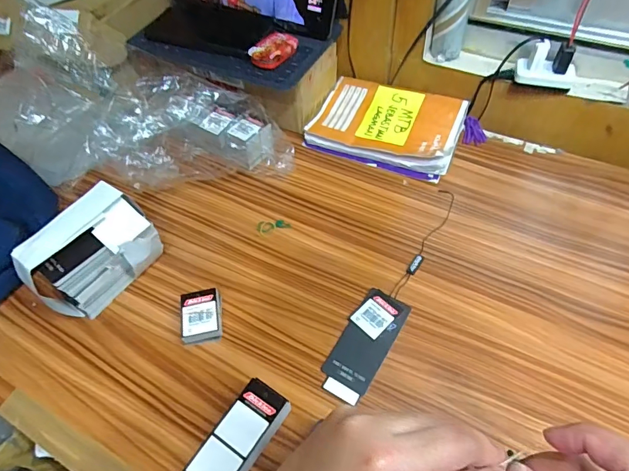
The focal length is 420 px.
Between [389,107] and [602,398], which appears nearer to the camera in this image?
[602,398]

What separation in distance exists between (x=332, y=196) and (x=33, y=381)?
390 mm

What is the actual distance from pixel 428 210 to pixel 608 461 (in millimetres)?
387

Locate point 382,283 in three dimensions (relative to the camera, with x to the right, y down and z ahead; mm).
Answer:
(77, 54, 476)

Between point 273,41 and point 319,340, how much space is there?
0.386 metres

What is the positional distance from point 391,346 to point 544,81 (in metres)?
0.401

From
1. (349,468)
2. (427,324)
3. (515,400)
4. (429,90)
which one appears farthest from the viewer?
(429,90)

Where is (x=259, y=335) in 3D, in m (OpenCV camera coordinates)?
(-0.058, 0.106, 0.450)

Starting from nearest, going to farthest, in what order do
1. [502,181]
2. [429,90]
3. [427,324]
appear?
[427,324]
[502,181]
[429,90]

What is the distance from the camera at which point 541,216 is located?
52.0 centimetres

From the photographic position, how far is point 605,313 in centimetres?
44.0

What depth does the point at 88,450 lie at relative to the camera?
394 millimetres

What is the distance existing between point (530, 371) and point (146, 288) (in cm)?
41.8

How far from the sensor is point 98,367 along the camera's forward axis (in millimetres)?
438

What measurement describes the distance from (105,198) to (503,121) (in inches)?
21.44

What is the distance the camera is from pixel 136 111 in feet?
1.857

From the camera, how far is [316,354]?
434 mm

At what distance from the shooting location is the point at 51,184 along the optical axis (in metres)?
0.583

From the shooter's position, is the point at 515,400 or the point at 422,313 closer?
the point at 515,400

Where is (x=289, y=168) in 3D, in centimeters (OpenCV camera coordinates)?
(-3.4, -9.3, 58.4)

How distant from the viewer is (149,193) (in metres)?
0.565

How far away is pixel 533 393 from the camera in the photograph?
39.4cm
